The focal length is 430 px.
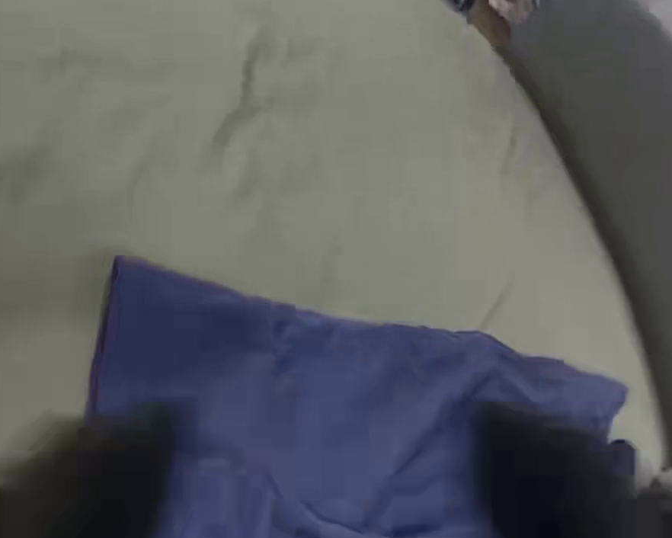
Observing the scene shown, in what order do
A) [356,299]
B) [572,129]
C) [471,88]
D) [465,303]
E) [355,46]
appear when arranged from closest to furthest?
[356,299] < [465,303] < [355,46] < [471,88] < [572,129]

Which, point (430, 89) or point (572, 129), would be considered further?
point (572, 129)

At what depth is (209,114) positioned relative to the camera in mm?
297

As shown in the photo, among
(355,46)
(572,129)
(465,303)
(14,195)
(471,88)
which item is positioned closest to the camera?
(14,195)

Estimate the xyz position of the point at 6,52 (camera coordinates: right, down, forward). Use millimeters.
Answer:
(-212, -131, 200)

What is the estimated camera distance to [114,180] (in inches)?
8.82

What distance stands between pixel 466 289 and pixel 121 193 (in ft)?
1.070

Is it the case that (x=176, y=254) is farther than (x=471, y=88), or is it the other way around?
(x=471, y=88)

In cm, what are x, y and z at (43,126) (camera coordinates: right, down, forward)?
(-17.0, -7.8, 20.4)

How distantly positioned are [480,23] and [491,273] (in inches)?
189.25

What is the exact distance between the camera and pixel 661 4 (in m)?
5.156

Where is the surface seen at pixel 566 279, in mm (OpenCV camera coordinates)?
(382, 26, 661)

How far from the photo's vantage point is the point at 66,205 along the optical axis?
19.8 centimetres

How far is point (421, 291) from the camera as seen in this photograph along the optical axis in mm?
371

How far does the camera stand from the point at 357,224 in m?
0.355

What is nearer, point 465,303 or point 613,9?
point 465,303

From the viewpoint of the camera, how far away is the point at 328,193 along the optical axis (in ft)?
1.137

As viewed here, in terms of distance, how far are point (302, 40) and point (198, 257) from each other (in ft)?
1.086

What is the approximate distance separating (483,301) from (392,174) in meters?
0.162

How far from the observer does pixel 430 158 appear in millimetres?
509

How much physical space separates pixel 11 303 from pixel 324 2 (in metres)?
0.584

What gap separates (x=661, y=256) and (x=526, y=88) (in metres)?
0.734

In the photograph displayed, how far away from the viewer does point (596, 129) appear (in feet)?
3.475
